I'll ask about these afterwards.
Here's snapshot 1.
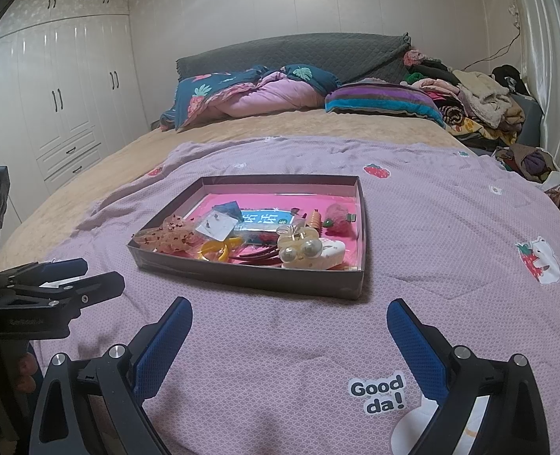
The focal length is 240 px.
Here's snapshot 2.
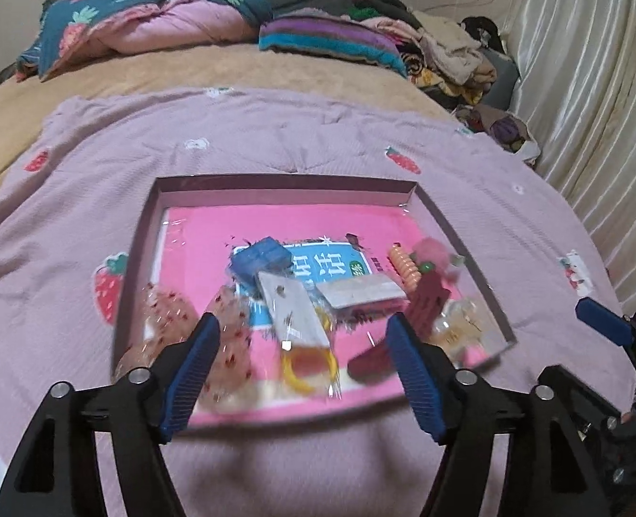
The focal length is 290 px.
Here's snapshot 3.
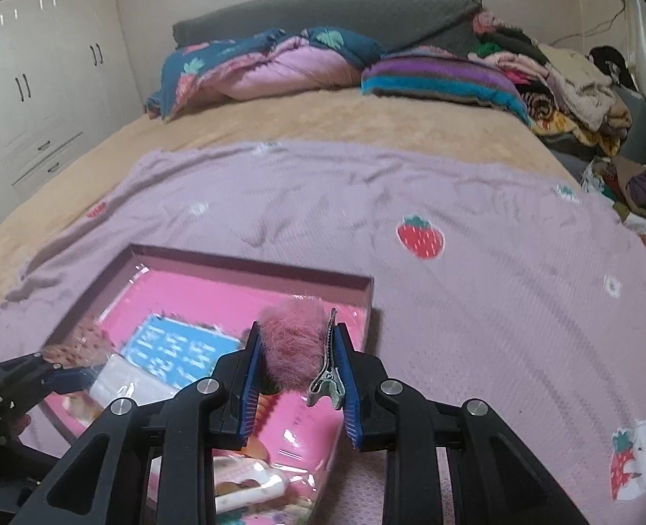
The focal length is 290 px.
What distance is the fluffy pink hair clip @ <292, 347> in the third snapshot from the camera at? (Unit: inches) Maybe 4.3 in.
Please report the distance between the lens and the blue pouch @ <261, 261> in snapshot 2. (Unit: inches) 8.9 in or so.
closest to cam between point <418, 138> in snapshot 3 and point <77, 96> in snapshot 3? Point <418, 138> in snapshot 3, by the look of it.
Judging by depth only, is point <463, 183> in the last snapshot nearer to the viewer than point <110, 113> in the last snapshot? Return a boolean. True
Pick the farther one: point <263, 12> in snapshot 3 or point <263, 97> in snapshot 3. I think point <263, 12> in snapshot 3.
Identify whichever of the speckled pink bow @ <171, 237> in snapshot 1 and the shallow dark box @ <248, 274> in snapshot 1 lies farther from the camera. It would be the speckled pink bow.
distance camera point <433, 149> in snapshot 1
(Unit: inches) I'd estimate 22.7 in.
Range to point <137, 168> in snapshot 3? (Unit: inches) It's about 21.7 in away.
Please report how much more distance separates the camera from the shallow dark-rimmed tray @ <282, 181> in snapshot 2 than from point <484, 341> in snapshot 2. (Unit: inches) 2.3 in farther.
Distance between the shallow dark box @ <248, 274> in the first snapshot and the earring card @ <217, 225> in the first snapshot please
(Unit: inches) Close to 4.0 in.
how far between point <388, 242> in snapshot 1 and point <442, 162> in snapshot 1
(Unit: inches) 14.8 in or so.
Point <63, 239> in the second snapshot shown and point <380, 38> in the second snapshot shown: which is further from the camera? That would be point <380, 38> in the second snapshot shown.
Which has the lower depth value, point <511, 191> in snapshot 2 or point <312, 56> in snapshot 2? I'd say point <511, 191> in snapshot 2.
